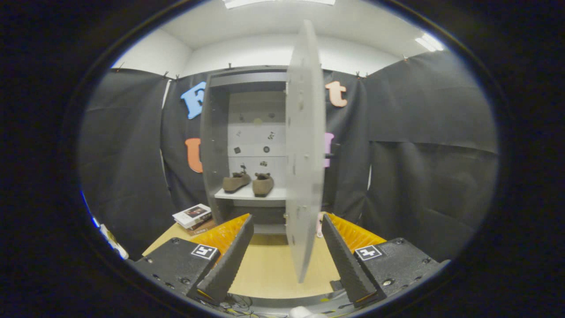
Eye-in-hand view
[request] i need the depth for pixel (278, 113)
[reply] 0.783 metres.
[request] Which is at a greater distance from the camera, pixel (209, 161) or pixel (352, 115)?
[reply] Pixel (352, 115).
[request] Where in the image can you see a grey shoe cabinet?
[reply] (216, 145)
